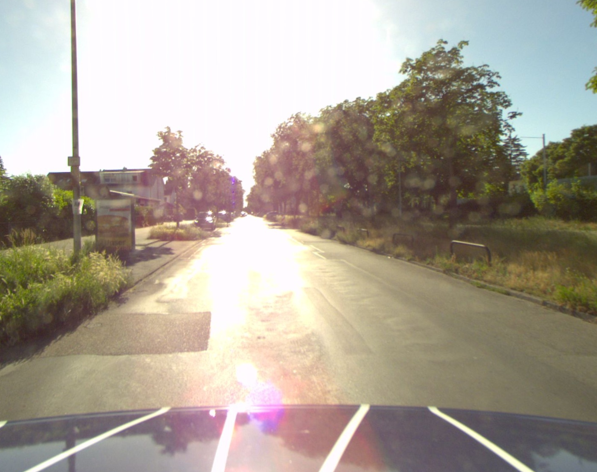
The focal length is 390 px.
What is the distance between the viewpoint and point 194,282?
29.6 feet

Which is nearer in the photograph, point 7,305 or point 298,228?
point 7,305

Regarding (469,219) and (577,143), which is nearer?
(469,219)

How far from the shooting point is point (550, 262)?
9678mm

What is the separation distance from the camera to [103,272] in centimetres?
708

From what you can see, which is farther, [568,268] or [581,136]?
[581,136]

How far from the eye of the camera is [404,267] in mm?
11896

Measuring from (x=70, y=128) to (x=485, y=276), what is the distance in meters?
9.17

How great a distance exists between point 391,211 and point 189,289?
40.5 m

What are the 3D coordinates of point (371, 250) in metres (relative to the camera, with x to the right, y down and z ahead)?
(2.59, 0.50, 15.41)

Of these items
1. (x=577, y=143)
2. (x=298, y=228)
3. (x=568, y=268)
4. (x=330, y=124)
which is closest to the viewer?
(x=568, y=268)

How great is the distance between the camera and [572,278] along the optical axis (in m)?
7.94

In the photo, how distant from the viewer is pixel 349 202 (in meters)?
61.2

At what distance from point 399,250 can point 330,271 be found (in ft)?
12.9

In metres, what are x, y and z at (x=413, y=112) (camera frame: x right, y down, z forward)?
(3.76, -4.23, 13.81)

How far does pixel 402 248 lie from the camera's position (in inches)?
547

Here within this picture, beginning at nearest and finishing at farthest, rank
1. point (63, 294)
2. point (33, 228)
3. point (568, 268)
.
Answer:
1. point (63, 294)
2. point (568, 268)
3. point (33, 228)

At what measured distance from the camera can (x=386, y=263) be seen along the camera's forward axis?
513 inches

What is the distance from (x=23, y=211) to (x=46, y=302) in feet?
44.8

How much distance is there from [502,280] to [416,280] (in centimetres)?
172

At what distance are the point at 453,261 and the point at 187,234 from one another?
14777mm

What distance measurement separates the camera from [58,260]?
7988mm

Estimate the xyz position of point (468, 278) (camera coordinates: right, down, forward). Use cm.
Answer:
(363, 90, 939)
